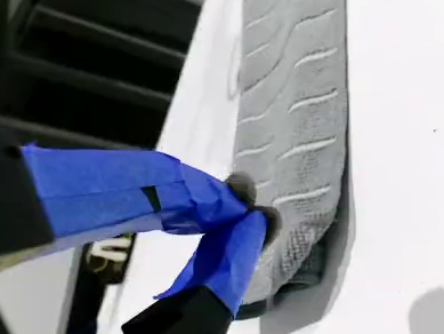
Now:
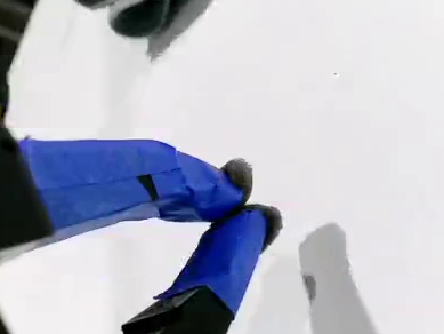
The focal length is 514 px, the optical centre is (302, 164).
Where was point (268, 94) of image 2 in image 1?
[386, 176]
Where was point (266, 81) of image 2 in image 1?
[382, 165]
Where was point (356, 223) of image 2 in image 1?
out of view
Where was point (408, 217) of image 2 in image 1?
out of view
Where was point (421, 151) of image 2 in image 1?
out of view
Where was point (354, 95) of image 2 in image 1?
out of view
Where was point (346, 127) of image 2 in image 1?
out of view
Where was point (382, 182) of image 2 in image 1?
out of view
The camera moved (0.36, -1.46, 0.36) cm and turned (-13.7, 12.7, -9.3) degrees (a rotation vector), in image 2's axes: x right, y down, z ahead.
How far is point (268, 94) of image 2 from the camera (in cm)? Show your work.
Match in image 1: (386, 176)
Lens distortion: small
With the camera's turn undone = (386, 176) rotated by (13.7, -12.7, 9.3) degrees = (279, 56)
Shift in y = 56 − 94 = -38 px
Pixels from centre = 56 − 164 = -108 px
Depth = (focal length × move down − pixels from centre × move ahead) / shift = (514 × (-1.46) − (-108) × 0.36) / (-38) = (-750.44 − (-38.88)) / (-38) = -711.56 / (-38) = 18.7 cm
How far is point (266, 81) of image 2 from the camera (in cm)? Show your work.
Match in image 1: (382, 165)
Lens distortion: small
With the camera's turn undone = (382, 165) rotated by (13.7, -12.7, 9.3) degrees = (277, 44)
Shift in y = 44 − 81 = -37 px
Pixels from centre = 44 − 164 = -120 px
Depth = (focal length × move down − pixels from centre × move ahead) / shift = (514 × (-1.46) − (-120) × 0.36) / (-37) = (-750.44 − (-43.2)) / (-37) = -707.24 / (-37) = 19.1 cm
